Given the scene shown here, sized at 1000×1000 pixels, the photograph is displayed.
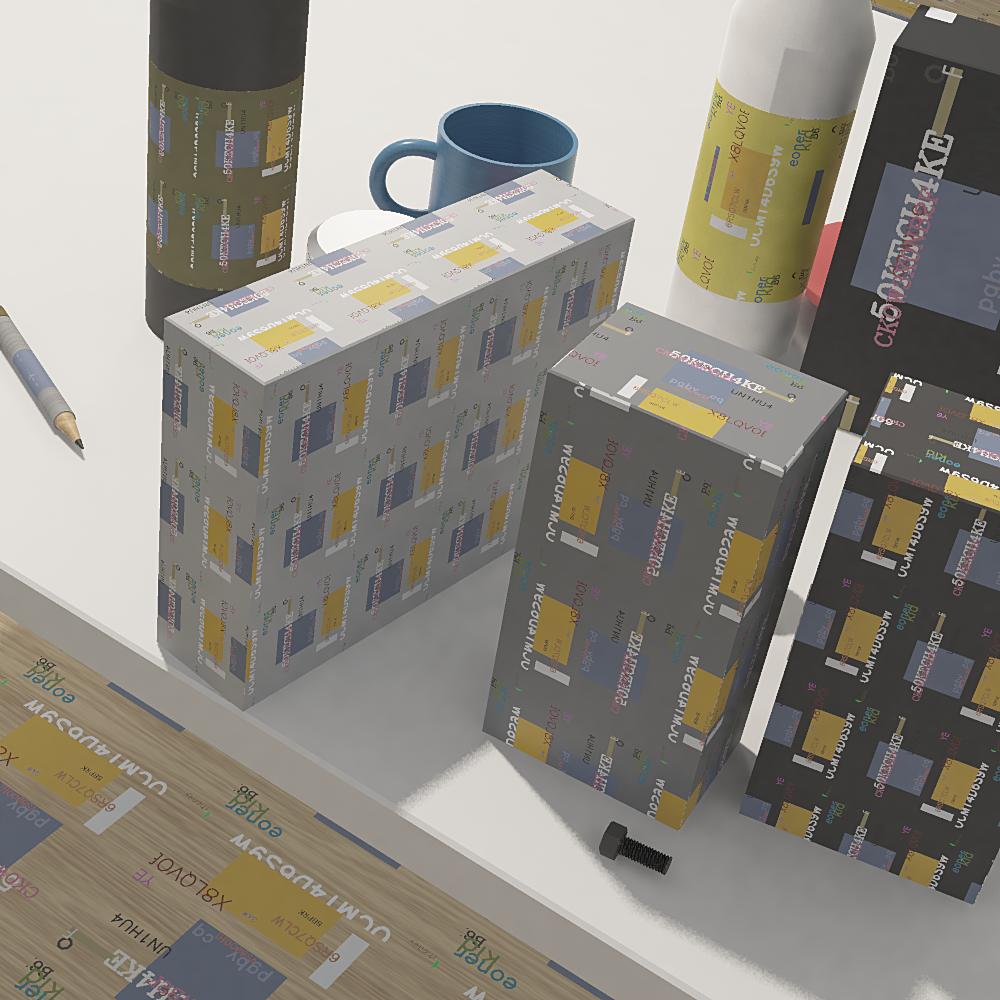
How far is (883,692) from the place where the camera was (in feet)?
2.106

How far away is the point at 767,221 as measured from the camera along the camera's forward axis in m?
0.925

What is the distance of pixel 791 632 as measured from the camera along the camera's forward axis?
2.618 feet

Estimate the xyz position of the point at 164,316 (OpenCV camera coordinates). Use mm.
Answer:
(-176, -96, 909)

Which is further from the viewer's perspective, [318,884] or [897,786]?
[318,884]

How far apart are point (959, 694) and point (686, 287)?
396 millimetres

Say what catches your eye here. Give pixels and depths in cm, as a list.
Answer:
- bolt [631,849]: 66.9 cm
- box [366,426]: 67.4 cm

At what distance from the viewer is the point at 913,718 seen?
2.109 feet

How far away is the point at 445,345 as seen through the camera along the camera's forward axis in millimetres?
688

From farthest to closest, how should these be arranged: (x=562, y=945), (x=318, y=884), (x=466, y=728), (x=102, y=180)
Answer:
(x=318, y=884), (x=102, y=180), (x=466, y=728), (x=562, y=945)

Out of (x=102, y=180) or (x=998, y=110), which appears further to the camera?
(x=102, y=180)

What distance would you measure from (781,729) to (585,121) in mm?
646

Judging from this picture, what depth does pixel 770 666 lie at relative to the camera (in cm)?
77.7

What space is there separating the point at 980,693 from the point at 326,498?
256 mm

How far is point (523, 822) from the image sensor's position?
0.683 metres

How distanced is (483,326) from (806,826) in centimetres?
23.8

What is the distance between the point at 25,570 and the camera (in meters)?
0.760

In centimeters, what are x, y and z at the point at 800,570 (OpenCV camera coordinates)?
(14.5, 3.4, 83.6)
